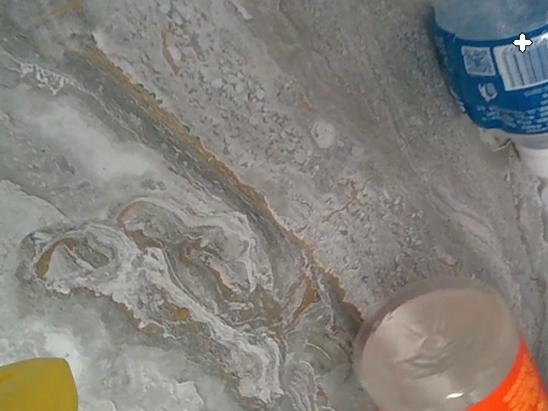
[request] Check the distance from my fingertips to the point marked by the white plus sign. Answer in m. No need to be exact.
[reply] 0.13
